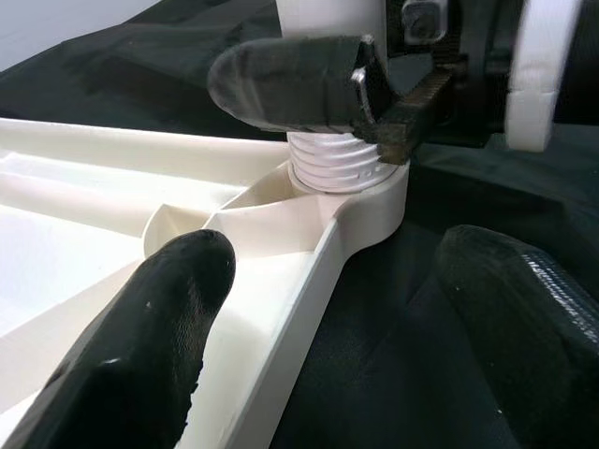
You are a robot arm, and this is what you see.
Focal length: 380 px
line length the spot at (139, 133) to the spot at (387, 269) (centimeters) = 16.4
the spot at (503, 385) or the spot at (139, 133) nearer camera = spot at (503, 385)
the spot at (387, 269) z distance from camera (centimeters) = 16.2
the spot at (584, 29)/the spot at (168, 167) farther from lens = spot at (168, 167)
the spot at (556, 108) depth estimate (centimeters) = 10.3
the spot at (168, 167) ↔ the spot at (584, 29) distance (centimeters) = 21.1
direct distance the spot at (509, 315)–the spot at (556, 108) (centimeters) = 6.8
